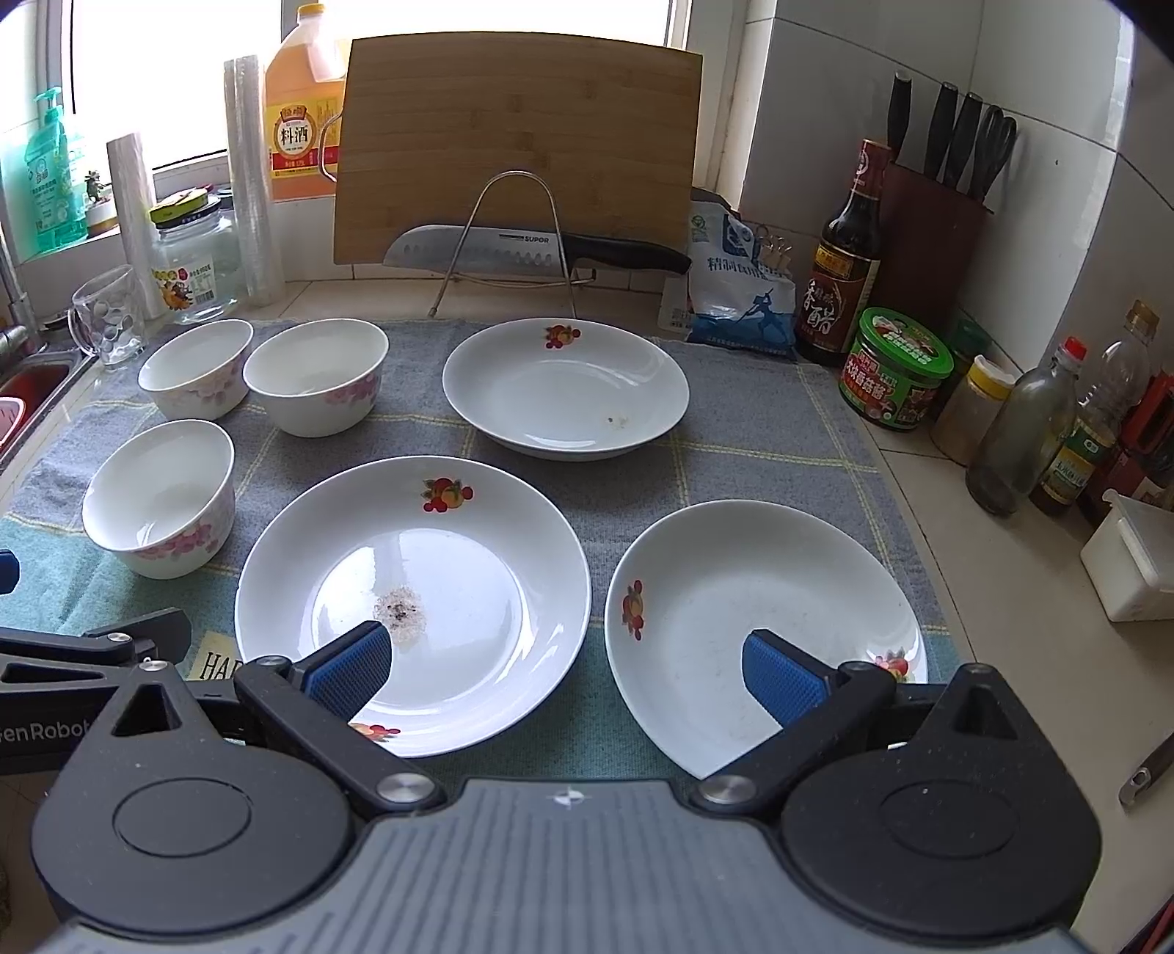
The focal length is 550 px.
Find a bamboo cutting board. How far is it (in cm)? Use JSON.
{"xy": [438, 111], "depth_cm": 42.3}
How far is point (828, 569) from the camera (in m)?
0.303
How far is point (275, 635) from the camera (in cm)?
24.4
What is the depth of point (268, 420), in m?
0.388
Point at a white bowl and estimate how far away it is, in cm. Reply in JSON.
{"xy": [315, 376], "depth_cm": 40.5}
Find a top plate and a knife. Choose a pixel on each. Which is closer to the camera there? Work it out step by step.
Top plate: pixel (552, 389), depth ~ 43.1 cm
Knife: pixel (425, 246), depth ~ 48.2 cm
Comparison: 43.1 < 48.2
Closer to the camera: top plate
